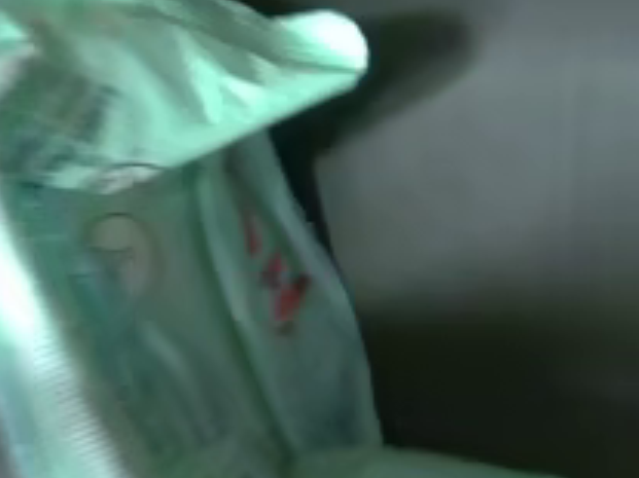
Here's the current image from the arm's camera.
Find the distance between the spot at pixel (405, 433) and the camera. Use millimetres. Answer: about 151 millimetres
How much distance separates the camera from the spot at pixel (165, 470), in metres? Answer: about 0.114 metres
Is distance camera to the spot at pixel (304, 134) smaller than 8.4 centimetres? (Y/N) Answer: N
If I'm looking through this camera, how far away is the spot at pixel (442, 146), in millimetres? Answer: about 146 millimetres
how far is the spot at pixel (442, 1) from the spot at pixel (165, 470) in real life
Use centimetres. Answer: about 7.3 centimetres
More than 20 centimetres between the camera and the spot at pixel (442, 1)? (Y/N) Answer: N
